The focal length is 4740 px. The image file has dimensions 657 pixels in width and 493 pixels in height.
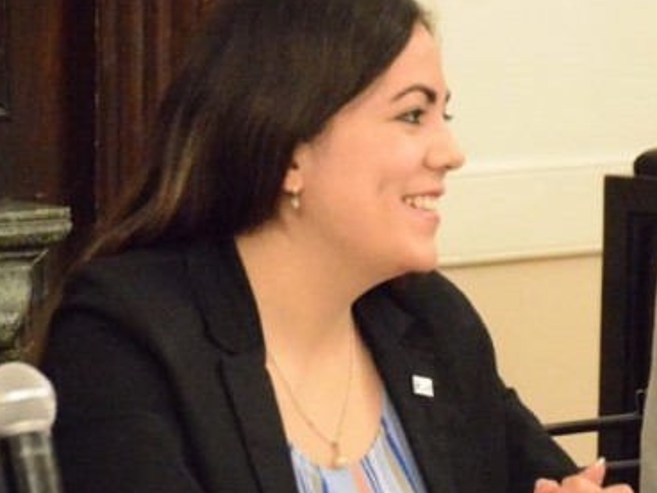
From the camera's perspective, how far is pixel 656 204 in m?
7.04

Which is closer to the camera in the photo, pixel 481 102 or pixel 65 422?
pixel 65 422

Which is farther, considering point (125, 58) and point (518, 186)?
point (518, 186)

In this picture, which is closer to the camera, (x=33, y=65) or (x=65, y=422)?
(x=65, y=422)

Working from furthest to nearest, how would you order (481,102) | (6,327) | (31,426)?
(481,102), (6,327), (31,426)

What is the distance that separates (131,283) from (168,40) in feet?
8.08

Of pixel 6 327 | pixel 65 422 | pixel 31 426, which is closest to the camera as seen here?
pixel 31 426

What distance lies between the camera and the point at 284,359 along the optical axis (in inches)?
188

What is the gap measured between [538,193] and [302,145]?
3.83 metres

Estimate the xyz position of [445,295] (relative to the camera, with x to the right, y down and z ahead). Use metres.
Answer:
(0.12, 0.05, 5.04)

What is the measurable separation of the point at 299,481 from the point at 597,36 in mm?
4102

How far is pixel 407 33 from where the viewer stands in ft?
15.8

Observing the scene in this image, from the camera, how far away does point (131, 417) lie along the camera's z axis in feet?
14.6

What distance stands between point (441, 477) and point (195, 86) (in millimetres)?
470

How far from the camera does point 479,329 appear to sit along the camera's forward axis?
5.03 metres

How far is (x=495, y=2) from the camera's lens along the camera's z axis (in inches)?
329

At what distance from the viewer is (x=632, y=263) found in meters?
7.17

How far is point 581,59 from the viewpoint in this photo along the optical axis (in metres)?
8.64

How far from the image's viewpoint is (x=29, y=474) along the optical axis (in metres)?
3.28

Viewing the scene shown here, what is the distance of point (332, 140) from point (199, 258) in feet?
0.60

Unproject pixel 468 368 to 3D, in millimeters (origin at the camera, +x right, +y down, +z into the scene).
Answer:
(146, 127, 4934)

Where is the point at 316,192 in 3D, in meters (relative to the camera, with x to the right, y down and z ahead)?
(-0.01, -0.05, 4.77)

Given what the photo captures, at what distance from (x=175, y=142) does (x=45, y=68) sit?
2.22m
